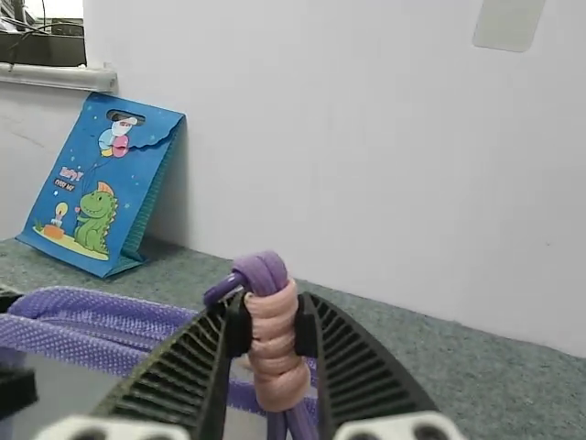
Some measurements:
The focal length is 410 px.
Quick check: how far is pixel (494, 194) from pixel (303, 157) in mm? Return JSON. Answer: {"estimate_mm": 245}
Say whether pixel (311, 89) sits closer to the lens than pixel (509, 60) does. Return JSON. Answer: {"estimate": false}
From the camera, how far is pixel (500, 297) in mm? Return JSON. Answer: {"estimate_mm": 518}
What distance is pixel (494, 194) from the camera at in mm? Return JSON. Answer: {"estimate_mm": 484}
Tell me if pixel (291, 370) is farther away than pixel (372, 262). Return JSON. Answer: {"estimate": false}
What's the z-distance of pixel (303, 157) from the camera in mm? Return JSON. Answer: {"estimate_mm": 567}
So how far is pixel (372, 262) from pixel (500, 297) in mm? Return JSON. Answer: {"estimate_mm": 165}
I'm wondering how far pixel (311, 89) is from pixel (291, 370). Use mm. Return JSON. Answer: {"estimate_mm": 465}
